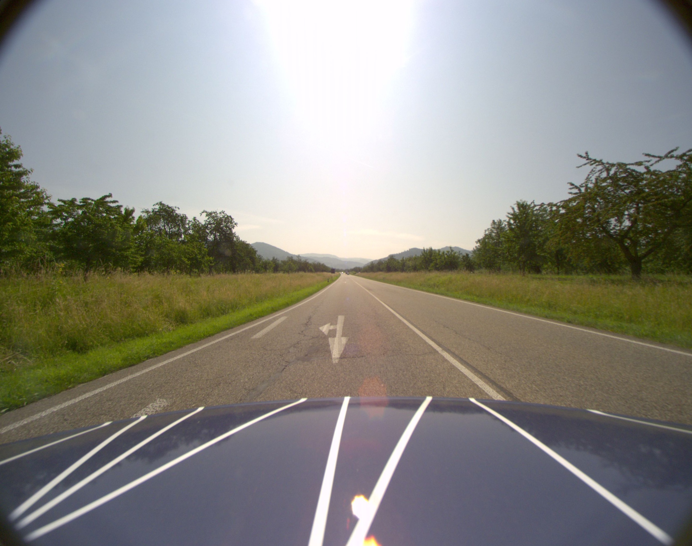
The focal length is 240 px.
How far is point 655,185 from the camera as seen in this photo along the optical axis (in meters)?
15.3

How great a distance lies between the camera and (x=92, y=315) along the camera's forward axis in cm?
602

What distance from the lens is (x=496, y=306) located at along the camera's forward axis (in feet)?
35.7

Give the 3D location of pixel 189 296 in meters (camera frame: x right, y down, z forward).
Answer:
(-6.48, 0.84, 9.99)

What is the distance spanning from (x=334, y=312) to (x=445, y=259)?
4654cm

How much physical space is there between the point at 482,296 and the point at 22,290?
1890 cm

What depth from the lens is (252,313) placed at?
997 centimetres

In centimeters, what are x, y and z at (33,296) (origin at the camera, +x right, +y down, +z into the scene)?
(-816, 54, 631)

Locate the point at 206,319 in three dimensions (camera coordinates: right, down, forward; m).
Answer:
(-5.27, 1.64, 9.09)

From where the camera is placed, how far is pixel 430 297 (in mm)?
15584

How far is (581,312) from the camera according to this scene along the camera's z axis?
903 cm

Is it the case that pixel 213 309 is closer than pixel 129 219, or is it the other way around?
pixel 213 309

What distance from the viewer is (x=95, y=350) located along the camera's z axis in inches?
213

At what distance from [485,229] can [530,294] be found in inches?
1725

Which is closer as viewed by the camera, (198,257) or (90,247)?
(90,247)

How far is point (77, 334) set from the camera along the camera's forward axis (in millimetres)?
5441

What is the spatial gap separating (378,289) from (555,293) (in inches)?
539

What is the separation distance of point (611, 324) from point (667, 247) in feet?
49.4

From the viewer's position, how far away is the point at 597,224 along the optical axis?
53.2 ft

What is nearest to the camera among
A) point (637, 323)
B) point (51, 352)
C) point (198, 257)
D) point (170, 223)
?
point (51, 352)

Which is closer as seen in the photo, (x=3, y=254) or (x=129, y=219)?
(x=3, y=254)

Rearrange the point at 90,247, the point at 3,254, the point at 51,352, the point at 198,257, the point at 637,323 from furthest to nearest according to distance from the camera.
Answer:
the point at 198,257 → the point at 90,247 → the point at 3,254 → the point at 637,323 → the point at 51,352

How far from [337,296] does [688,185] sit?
22497 millimetres
